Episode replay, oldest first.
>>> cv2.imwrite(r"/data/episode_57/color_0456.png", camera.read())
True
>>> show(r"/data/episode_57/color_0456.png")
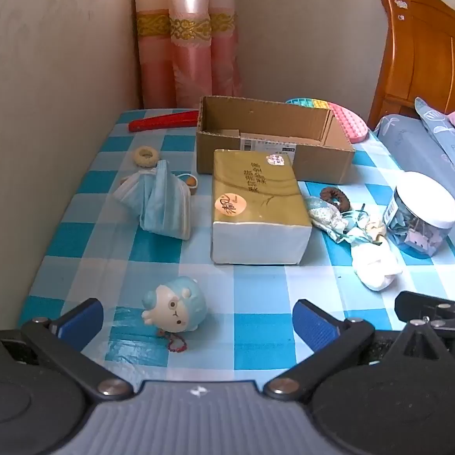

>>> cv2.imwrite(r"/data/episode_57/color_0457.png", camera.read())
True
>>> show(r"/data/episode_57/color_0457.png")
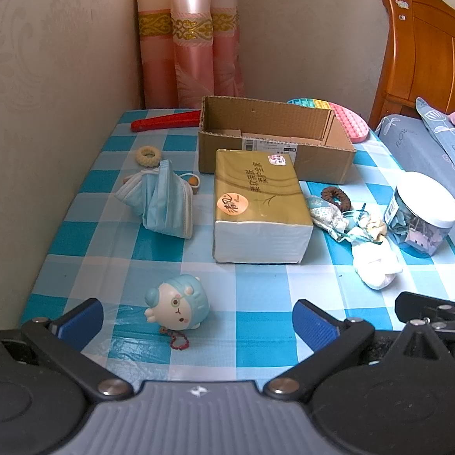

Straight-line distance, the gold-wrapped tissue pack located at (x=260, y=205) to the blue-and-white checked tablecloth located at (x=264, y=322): 112 mm.
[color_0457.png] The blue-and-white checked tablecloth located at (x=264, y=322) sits 257 mm from the camera.
